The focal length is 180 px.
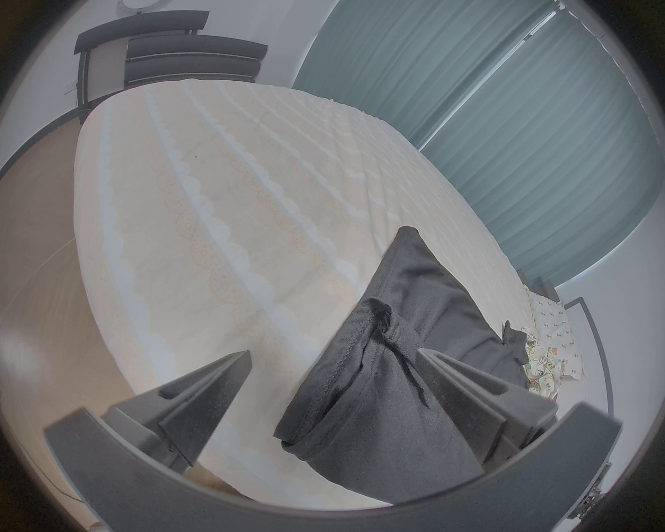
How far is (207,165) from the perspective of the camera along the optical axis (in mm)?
147

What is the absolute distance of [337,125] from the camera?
404 mm

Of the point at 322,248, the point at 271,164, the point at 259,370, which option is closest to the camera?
the point at 259,370

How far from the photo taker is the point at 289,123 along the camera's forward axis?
0.286 metres

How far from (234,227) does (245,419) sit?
136 millimetres

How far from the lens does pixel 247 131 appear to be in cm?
20.9

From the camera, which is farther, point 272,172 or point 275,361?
point 272,172

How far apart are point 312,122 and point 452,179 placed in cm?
139.0

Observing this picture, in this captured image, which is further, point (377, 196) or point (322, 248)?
point (377, 196)

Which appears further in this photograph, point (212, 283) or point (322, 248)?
point (322, 248)

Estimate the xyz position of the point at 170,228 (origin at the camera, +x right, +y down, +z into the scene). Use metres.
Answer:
(-0.121, -0.028, 0.105)

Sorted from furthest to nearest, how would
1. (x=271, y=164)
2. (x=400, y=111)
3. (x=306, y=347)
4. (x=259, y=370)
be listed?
1. (x=400, y=111)
2. (x=271, y=164)
3. (x=306, y=347)
4. (x=259, y=370)

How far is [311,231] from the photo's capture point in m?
0.172

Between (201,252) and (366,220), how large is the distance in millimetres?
186

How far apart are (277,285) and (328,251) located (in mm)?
61

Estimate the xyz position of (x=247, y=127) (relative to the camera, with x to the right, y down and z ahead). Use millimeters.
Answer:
(-129, -211, 216)

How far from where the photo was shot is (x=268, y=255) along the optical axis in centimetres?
13.8

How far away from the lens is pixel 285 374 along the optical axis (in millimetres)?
102

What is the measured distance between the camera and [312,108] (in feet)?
1.333

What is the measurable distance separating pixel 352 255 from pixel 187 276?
14.5cm

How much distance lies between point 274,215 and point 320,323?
0.342 ft

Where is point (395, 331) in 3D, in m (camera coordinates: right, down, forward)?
(0.053, 0.055, 0.141)

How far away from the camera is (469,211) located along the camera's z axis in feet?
2.650
